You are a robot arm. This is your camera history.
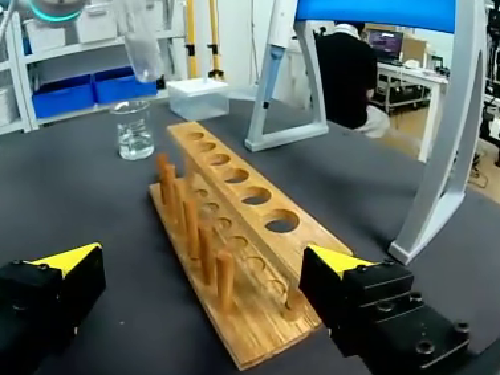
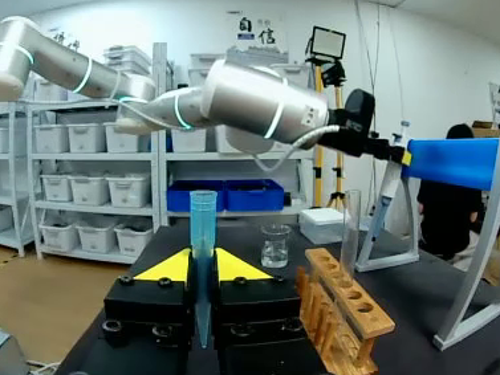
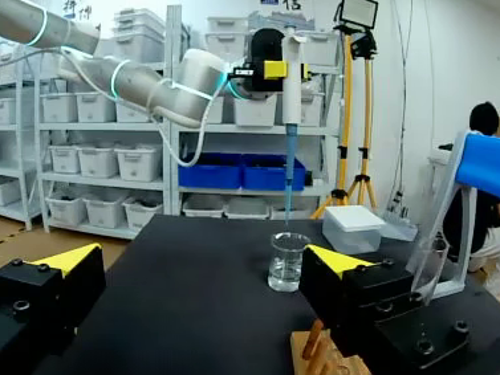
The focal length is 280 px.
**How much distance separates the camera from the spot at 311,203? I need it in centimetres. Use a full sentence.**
The spot at 311,203 appears at a camera distance of 235.6 centimetres.

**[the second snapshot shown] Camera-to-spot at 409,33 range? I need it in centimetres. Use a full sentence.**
The scene depth at the spot at 409,33 is 256.8 centimetres.

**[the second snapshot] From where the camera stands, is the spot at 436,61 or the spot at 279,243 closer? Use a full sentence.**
Between the spot at 436,61 and the spot at 279,243, the one that comes first in depth is the spot at 279,243.

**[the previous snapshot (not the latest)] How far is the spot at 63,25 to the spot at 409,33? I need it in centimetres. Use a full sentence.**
The distance separating the spot at 63,25 and the spot at 409,33 is roughly 399.1 centimetres.

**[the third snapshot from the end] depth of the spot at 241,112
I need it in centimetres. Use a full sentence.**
The spot at 241,112 lies at roughly 61.3 centimetres from the camera.

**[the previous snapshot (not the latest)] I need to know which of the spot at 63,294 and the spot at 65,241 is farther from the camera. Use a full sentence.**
Of the two, the spot at 63,294 and the spot at 65,241, the farther is the spot at 65,241.

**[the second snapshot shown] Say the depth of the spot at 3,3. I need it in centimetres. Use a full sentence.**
The distance between the camera and the spot at 3,3 comes out to 160.5 centimetres.

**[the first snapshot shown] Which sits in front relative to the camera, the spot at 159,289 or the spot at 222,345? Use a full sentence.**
Comparing how far the spot at 159,289 and the spot at 222,345 are from the camera, the nearer is the spot at 222,345.

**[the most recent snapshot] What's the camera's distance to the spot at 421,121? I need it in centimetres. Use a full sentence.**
The spot at 421,121 appears at a camera distance of 234.6 centimetres.

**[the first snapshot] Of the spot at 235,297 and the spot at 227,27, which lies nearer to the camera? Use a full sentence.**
Of the spot at 235,297 and the spot at 227,27, the camera is closer to the spot at 235,297.

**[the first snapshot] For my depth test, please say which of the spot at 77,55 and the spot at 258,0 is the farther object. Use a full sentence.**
Of the spot at 77,55 and the spot at 258,0, the camera is farther from the spot at 258,0.

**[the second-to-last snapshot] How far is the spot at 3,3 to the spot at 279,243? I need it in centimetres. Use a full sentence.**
The segment joining the spot at 3,3 and the spot at 279,243 has a length of 352.2 centimetres.

